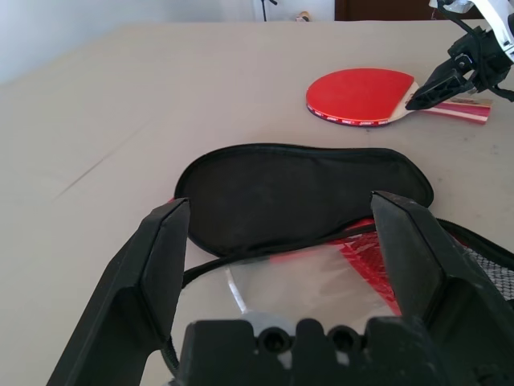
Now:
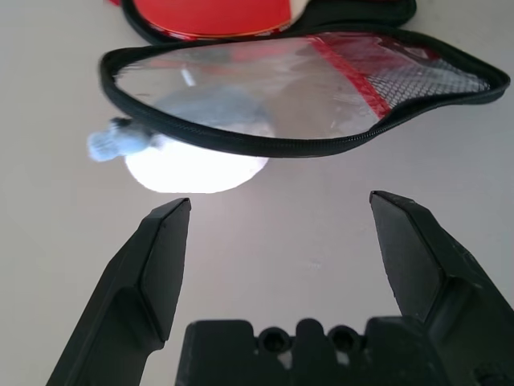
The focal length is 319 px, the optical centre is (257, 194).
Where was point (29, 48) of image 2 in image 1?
[91, 269]
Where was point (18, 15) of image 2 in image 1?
[87, 240]
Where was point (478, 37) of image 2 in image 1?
[490, 209]
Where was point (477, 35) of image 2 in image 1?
[489, 207]
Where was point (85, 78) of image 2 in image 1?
hidden
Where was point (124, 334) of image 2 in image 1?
on the gripper
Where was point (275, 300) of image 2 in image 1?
out of view
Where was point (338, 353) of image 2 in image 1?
on the gripper
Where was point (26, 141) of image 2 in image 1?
hidden
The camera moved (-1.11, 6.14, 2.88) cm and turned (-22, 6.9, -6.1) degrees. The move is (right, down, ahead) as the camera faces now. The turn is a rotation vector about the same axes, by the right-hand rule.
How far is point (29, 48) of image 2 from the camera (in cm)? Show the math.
Same point in image 1: (91, 269)
Lens distortion: small
Corrected for the turn = (91, 269) rotated by (22, -6.9, 6.1) degrees = (39, 124)
Disparity in y = 124 - 48 = 76 px
Pixels from centre = 124 - 194 = -70 px
Depth = (focal length * move down - pixels from centre * move ahead) / disparity = (319 * 6.14 - (-70) * 2.88) / 76 = (1958.66 - (-201.6)) / 76 = 2160.26 / 76 = 28.4 cm
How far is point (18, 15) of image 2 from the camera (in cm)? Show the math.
Same point in image 1: (87, 240)
Lens distortion: small
Corrected for the turn = (87, 240) rotated by (22, -6.9, 6.1) degrees = (30, 91)
Disparity in y = 91 - 15 = 76 px
Pixels from centre = 91 - 194 = -103 px
Depth = (focal length * move down - pixels from centre * move ahead) / disparity = (319 * 6.14 - (-103) * 2.88) / 76 = (1958.66 - (-296.64)) / 76 = 2255.3 / 76 = 29.7 cm
